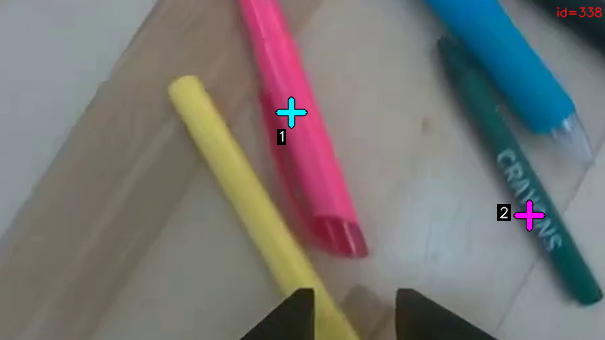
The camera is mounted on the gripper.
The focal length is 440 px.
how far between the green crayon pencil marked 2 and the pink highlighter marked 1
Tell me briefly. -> I'd say 74mm.
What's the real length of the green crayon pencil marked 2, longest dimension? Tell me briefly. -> It's 88mm long.
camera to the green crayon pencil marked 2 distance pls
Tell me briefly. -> Estimated at 127mm.
